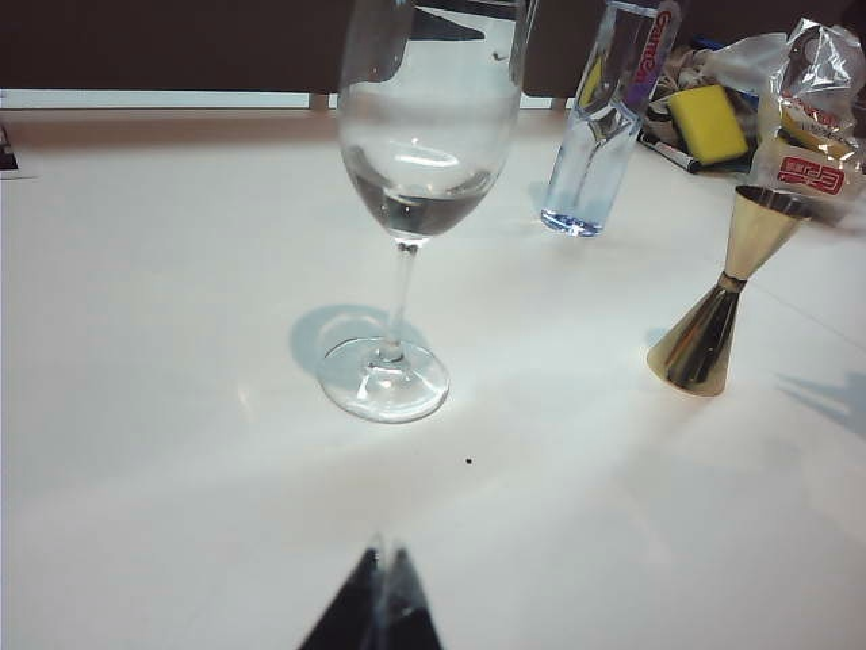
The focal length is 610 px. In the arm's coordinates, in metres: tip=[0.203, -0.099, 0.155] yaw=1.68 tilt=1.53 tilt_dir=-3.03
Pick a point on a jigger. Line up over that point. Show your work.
Jigger: pixel (693, 352)
Spot straight below the gripper: below the picture
Error right in the picture ≈ 0.178 m
Error up in the picture ≈ 0.263 m
Picture right, in the arm's axes = (cos(yaw), sin(yaw)) = (cos(1.68), sin(1.68)) = (-0.109, 0.994)
Picture up, in the arm's axes = (-sin(yaw), cos(yaw)) = (-0.994, -0.109)
Move = error right * picture right + error up * picture up = 0.178 * (-0.109, 0.994) + 0.263 * (-0.994, -0.109) = (-0.281, 0.148) m
New position = tip + move = (0.203, -0.099) + (-0.281, 0.148) = (-0.078, 0.049) m
Length of the move = sqrt((-0.281)^2 + 0.148^2) = 0.318 m
Lined up before the move (within 0.02 m)? 0.318 >= 0.02, so no
